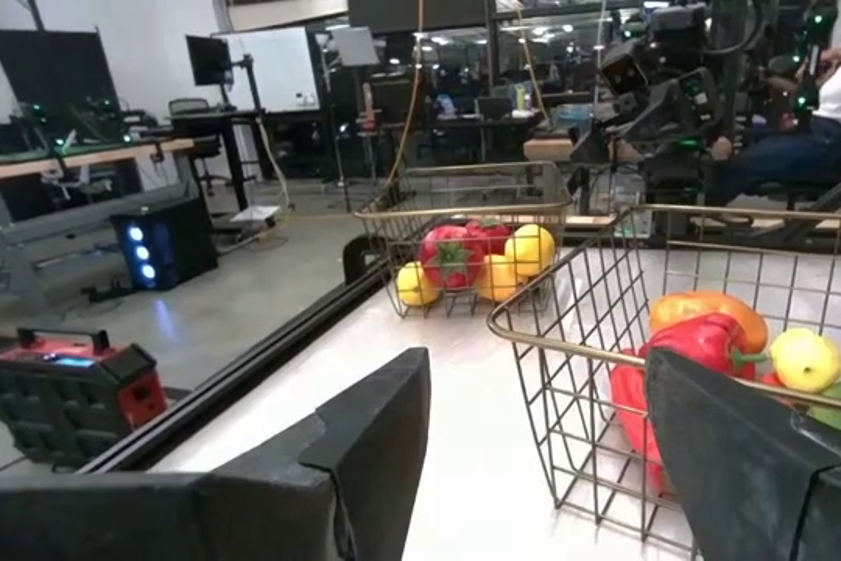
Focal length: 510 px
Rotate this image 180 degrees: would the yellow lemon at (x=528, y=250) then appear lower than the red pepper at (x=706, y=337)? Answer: yes
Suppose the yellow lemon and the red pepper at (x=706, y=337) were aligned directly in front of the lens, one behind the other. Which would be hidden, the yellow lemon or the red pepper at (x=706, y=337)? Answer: the yellow lemon
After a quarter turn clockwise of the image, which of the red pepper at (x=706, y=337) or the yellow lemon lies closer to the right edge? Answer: the yellow lemon
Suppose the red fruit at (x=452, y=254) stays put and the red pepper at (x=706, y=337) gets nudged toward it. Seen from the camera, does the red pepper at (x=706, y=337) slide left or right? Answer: left
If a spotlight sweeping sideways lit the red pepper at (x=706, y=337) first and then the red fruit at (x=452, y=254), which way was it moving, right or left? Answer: left
